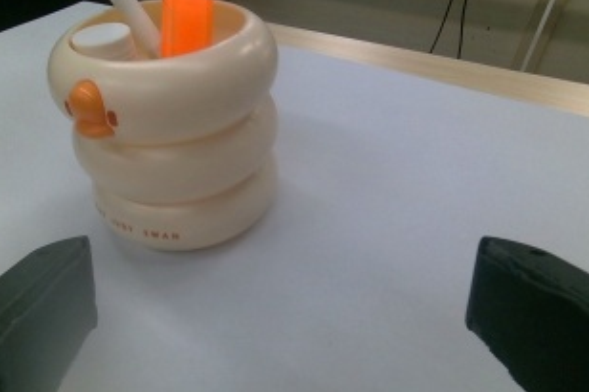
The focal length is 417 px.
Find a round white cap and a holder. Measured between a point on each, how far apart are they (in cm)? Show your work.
Round white cap: at (103, 41), depth: about 17.3 cm
Holder: at (172, 140), depth: about 16.8 cm
Difference across the image: about 5.2 cm
Depth difference = 17.3 - 16.8 = 0.5 cm
Straight-line distance = sqrt(difference across the image^2 + depth difference^2) = sqrt(5.2^2 + 0.5^2) = 5.2 cm
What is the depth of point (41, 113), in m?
0.336
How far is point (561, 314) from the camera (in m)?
0.069
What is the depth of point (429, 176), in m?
0.248
